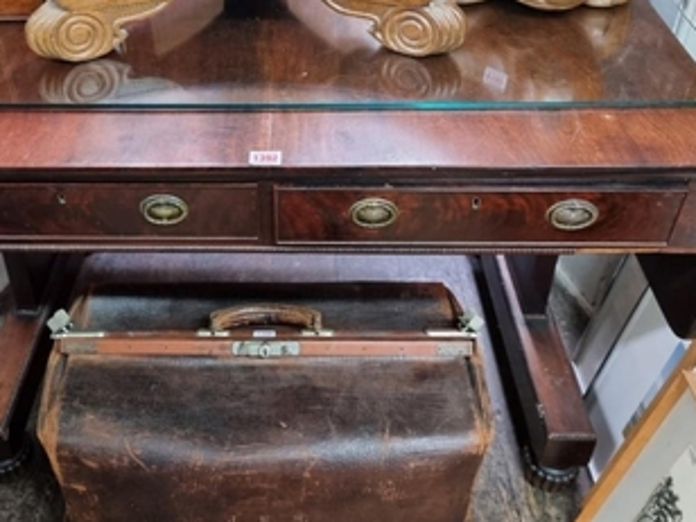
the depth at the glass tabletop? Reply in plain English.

1.082 meters, roughly.

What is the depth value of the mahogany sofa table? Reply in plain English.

It's roughly 0.965 meters from the lens.

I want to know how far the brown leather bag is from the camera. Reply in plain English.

Roughly 1.206 meters.

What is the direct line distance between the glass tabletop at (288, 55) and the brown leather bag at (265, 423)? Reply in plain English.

Around 0.431 meters, point to point.

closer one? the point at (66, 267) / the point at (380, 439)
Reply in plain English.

It's the point at (380, 439).

